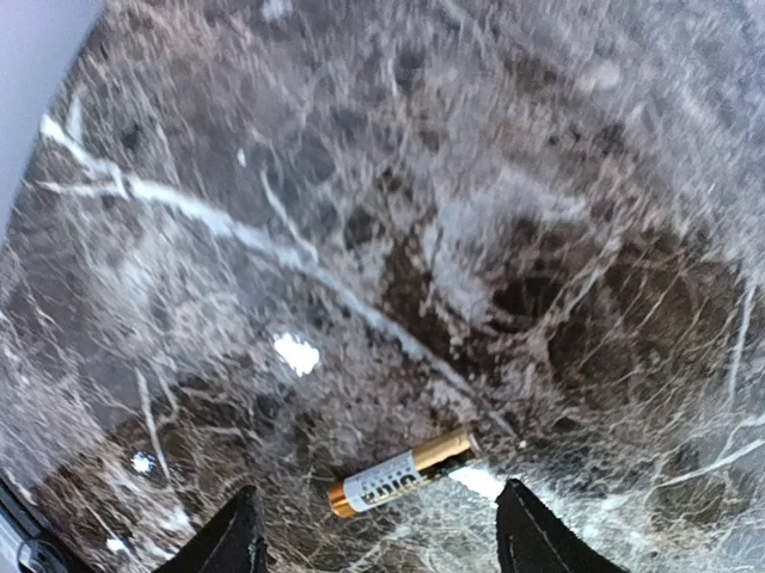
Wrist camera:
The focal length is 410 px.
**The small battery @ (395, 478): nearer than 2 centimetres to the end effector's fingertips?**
yes

